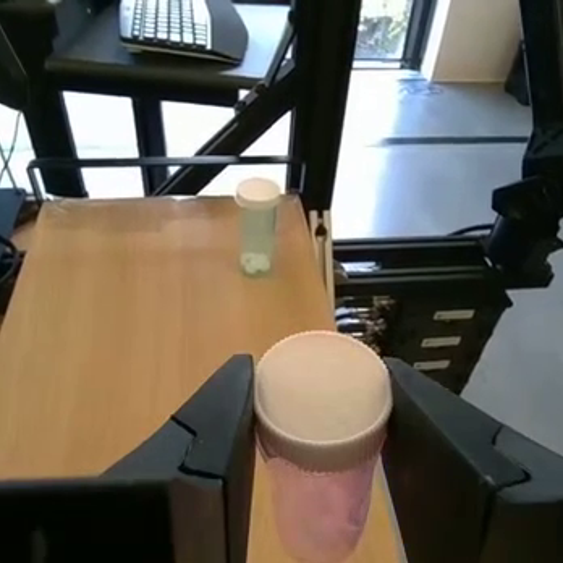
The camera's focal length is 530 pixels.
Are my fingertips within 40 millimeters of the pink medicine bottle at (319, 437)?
Yes

